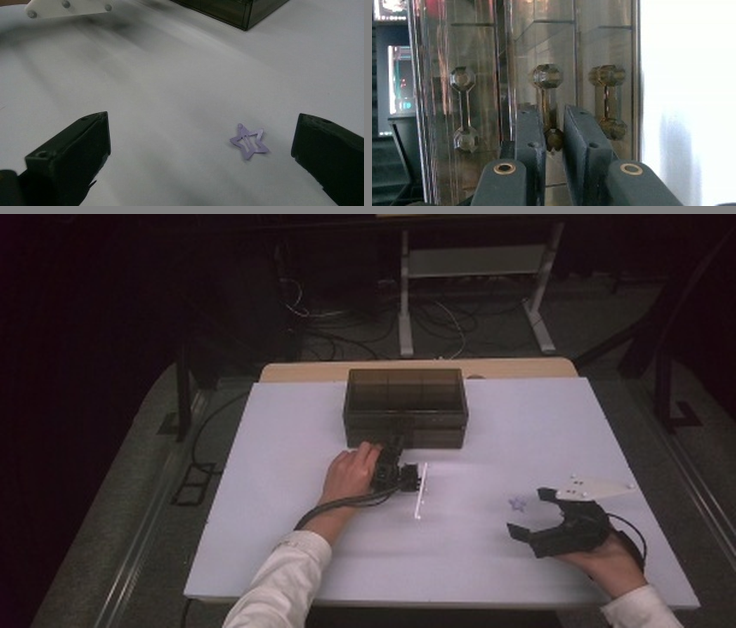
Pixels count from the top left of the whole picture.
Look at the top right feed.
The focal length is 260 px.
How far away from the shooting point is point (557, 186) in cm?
10.1

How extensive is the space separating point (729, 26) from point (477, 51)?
0.281 ft

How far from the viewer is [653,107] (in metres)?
0.132

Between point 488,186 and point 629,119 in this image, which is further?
point 629,119

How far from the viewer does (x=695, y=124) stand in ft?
0.359

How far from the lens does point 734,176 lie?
0.096 meters

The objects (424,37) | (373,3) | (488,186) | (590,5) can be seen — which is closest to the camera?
(488,186)

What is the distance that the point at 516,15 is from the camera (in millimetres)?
92

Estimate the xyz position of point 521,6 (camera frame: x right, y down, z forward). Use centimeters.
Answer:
(-1.1, -3.4, 9.2)

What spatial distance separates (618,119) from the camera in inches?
4.09

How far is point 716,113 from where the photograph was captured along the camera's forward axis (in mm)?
101

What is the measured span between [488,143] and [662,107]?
8.2cm

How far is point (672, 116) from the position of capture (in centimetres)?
12.1

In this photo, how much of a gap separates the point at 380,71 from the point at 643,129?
4.931 feet

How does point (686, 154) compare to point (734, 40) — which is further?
point (686, 154)

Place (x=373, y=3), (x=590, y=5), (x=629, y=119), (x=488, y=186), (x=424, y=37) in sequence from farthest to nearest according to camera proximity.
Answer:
(x=373, y=3)
(x=629, y=119)
(x=590, y=5)
(x=424, y=37)
(x=488, y=186)

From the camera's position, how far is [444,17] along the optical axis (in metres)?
0.083

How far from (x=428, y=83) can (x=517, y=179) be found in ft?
0.147

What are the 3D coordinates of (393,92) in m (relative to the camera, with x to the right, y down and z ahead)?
(-0.842, -0.058, 1.292)

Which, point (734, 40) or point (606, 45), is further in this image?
point (606, 45)

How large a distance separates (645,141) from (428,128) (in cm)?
10.4

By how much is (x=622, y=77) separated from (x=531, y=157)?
0.161 feet

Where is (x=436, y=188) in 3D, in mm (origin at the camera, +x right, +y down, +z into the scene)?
(-40, 29, 85)
